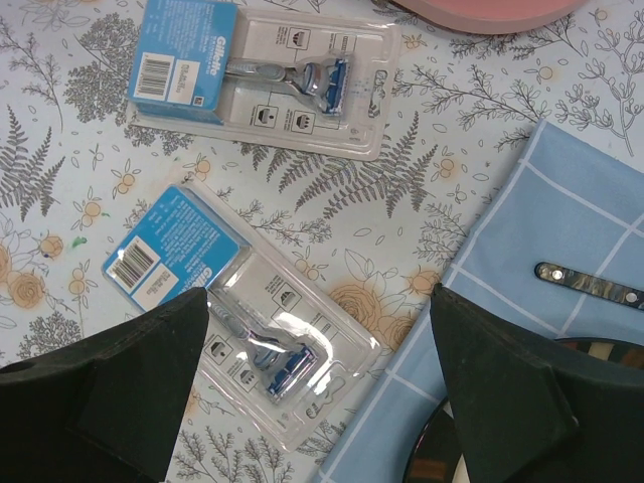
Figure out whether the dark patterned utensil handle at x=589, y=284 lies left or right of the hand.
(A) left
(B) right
B
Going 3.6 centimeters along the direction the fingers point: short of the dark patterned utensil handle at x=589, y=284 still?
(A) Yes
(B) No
A
